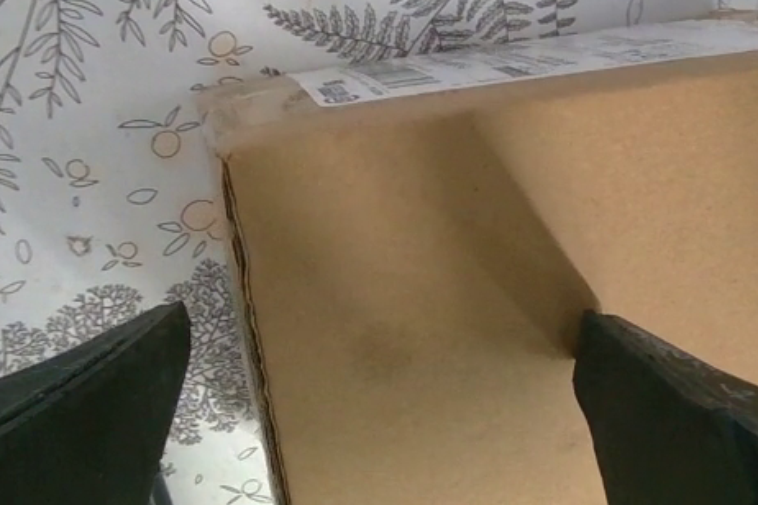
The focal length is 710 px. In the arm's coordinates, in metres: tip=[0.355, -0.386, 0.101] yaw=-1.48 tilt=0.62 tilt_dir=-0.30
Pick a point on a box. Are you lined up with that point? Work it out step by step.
Box: pixel (709, 181)
Going straight down, the gripper lands at: (376, 330)
Error right in the picture ≈ 0.068 m
Error up in the picture ≈ 0.031 m
Picture right, in the arm's axes = (cos(yaw), sin(yaw)) = (cos(-1.48), sin(-1.48)) = (0.091, -0.996)
Picture up, in the arm's axes = (-sin(yaw), cos(yaw)) = (0.996, 0.091)
Move = error right × picture right + error up × picture up = 0.068 × (0.091, -0.996) + 0.031 × (0.996, 0.091) = (0.037, -0.065) m
New position = tip + move = (0.355, -0.386) + (0.037, -0.065) = (0.392, -0.451) m
Length of the move = √(0.037² + (-0.065)²) = 0.075 m
Lined up (within 0.02 m)? 0.075 ≥ 0.02, so no
